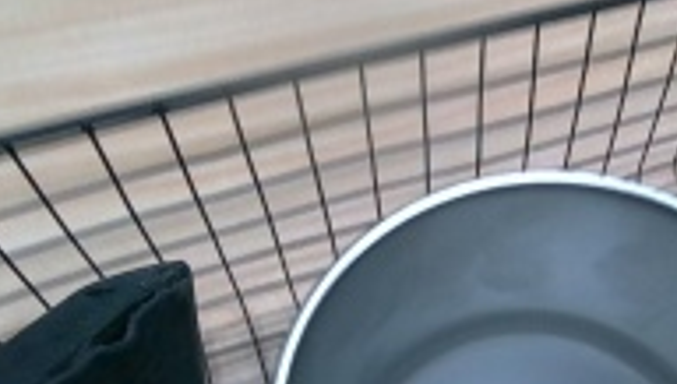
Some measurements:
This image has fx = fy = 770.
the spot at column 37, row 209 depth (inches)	9
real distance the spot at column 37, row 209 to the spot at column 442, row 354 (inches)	5
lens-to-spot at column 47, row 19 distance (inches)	11
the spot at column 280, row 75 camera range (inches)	6
